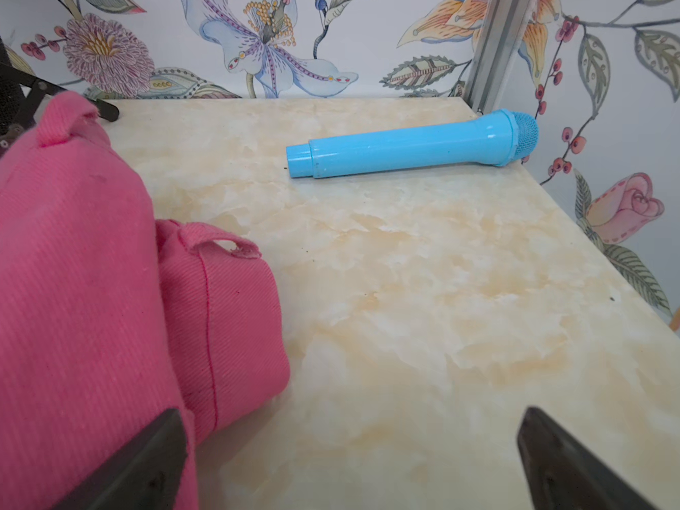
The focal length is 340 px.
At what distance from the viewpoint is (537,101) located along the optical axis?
1.297 ft

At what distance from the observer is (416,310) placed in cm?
21.5

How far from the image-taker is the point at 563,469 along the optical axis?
7.5cm

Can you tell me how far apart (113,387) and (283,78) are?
0.421 meters

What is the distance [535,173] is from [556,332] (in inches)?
10.32

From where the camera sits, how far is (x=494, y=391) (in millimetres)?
183

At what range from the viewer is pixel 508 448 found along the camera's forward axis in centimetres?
16.5

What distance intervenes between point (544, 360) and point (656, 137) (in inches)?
8.59

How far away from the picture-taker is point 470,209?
0.285 meters

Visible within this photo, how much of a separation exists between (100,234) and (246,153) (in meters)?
0.223

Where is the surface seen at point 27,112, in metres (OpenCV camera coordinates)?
(-0.261, -0.112, 0.288)

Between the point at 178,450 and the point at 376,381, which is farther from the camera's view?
the point at 376,381

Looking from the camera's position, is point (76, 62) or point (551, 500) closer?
point (551, 500)

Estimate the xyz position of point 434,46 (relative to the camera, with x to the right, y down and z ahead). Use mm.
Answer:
(125, -257, 435)

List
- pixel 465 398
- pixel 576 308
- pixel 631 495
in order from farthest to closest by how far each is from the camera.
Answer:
1. pixel 576 308
2. pixel 465 398
3. pixel 631 495

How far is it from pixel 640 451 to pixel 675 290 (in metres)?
0.168

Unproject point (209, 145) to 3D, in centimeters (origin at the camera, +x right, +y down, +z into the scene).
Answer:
(-12.4, -9.8, 32.3)

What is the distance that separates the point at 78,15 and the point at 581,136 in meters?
0.542

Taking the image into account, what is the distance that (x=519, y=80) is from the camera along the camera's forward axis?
0.422 meters

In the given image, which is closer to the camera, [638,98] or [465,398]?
[465,398]

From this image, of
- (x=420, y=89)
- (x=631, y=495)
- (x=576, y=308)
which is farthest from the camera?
(x=420, y=89)

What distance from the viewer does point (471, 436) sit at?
168mm

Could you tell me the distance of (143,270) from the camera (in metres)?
0.116
